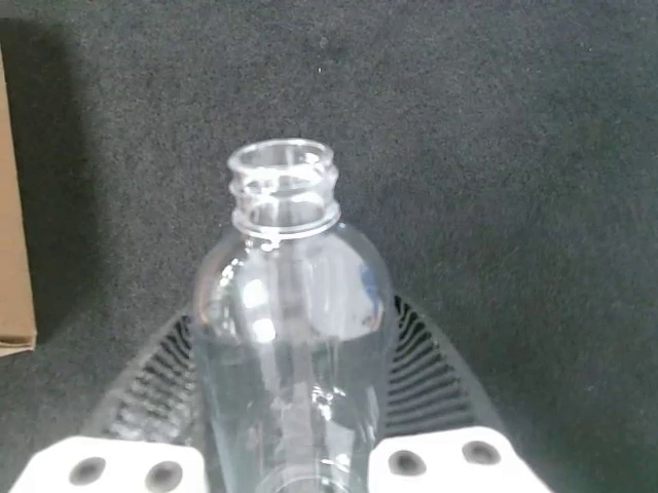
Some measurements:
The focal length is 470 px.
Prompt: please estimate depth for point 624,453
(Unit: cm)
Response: 16.6 cm

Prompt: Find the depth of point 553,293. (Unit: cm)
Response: 17.9 cm

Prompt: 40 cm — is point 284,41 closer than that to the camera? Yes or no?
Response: Yes

